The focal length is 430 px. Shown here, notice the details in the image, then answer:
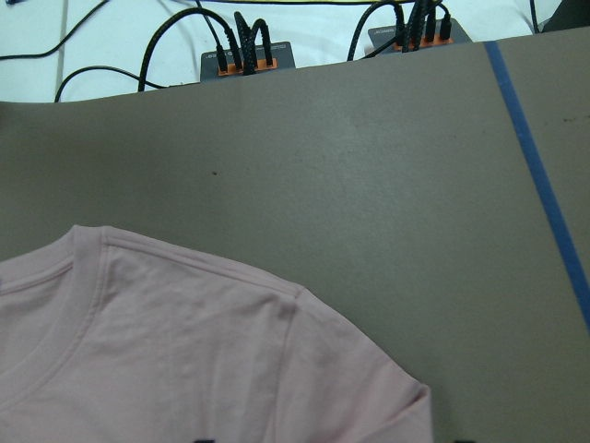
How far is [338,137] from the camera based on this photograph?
30.2 cm

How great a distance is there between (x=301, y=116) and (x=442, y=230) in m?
0.126

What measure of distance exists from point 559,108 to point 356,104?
144mm

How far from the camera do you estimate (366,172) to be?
0.291 m

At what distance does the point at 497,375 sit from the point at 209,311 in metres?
0.170

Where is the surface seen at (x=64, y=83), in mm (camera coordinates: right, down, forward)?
(-248, -146, 456)

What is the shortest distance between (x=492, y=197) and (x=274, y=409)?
191 mm

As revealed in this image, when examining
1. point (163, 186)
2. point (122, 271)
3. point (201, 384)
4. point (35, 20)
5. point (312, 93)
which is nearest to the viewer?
point (201, 384)

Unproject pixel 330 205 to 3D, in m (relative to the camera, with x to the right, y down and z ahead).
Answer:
(0.023, -0.010, 0.283)

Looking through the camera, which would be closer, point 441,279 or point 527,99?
point 441,279

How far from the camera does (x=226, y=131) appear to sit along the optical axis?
30.7cm

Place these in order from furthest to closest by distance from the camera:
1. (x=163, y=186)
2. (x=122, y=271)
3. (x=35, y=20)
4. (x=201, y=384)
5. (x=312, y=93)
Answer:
(x=35, y=20)
(x=312, y=93)
(x=163, y=186)
(x=122, y=271)
(x=201, y=384)

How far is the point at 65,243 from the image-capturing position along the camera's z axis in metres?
0.278

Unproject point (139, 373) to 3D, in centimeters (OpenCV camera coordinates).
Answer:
(-9.1, 8.9, 24.8)

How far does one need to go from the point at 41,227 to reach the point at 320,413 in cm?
21.5

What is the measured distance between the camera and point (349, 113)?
12.14 inches

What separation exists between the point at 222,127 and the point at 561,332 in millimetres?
254

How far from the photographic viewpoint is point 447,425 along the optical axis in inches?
9.15

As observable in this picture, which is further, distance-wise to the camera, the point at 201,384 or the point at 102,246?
the point at 102,246

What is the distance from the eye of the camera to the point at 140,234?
0.280 metres

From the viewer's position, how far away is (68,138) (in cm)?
30.8

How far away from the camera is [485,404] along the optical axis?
0.236 metres

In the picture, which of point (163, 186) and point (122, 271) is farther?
point (163, 186)
